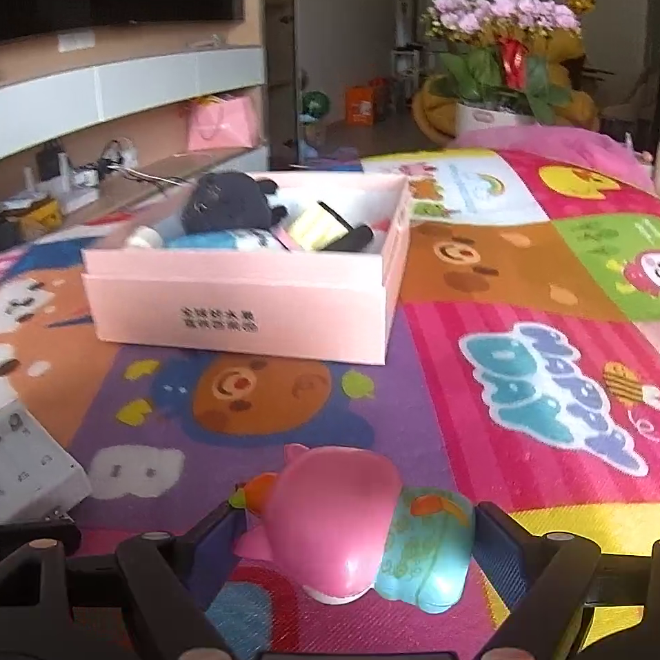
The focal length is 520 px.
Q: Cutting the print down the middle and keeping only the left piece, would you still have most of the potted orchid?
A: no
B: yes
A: A
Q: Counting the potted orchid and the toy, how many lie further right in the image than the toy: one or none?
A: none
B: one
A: B
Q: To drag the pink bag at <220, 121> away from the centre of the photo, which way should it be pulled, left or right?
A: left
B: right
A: A
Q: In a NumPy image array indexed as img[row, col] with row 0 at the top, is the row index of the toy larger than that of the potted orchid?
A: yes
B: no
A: A
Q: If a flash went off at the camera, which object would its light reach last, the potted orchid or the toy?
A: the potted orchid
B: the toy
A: A
